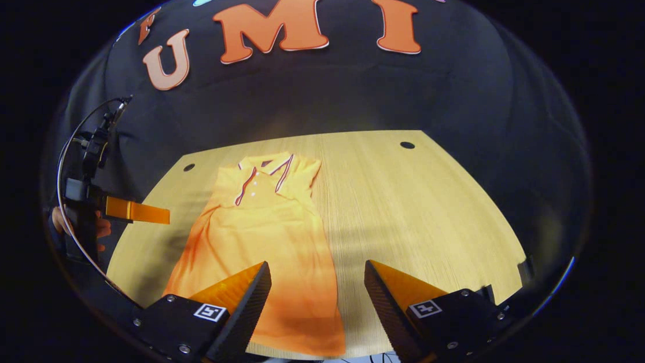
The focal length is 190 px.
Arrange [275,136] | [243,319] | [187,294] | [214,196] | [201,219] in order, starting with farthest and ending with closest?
[275,136], [214,196], [201,219], [187,294], [243,319]

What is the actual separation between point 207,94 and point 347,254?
28.23 inches

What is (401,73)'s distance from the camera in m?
0.496

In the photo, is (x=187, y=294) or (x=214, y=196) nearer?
(x=187, y=294)

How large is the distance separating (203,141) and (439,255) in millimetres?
903

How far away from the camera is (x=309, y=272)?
0.820 feet

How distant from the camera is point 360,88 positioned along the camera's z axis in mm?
555

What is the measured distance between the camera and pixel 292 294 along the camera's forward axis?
8.60 inches

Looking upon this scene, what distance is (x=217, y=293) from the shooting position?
79 mm

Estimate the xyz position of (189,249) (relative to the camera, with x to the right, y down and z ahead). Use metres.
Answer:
(-0.260, 0.149, 0.273)

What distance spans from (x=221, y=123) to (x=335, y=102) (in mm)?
447

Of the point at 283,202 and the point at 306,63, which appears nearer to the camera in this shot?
the point at 283,202

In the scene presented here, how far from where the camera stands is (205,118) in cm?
59.2

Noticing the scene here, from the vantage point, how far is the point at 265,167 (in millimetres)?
496

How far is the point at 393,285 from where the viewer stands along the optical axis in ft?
0.308

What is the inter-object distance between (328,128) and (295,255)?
0.549 metres

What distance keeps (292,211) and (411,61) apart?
2.157 feet

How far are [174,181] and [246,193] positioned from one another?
357 millimetres

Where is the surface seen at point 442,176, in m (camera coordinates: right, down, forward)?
(0.328, -0.020, 0.433)

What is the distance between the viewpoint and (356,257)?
275mm

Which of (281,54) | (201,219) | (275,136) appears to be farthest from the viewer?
(275,136)

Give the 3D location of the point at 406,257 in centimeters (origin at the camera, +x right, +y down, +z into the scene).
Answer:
(14.3, 14.0, 26.3)

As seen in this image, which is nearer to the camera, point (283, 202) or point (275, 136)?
point (283, 202)
